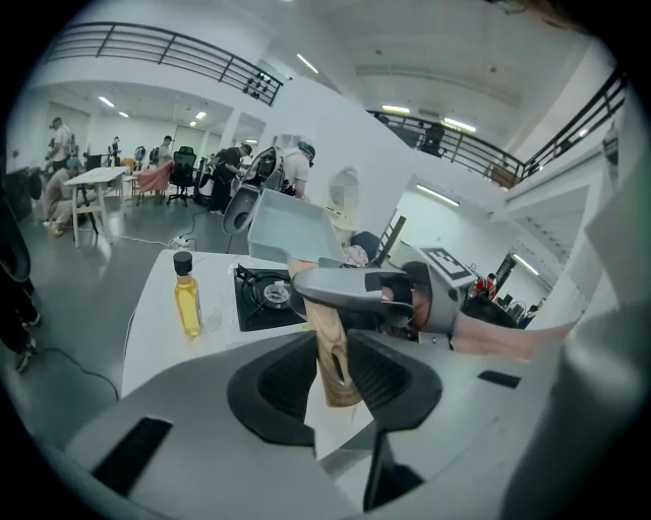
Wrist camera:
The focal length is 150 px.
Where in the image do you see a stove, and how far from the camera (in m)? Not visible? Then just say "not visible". (268, 295), 0.4 metres
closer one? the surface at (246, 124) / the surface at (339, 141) the surface at (339, 141)
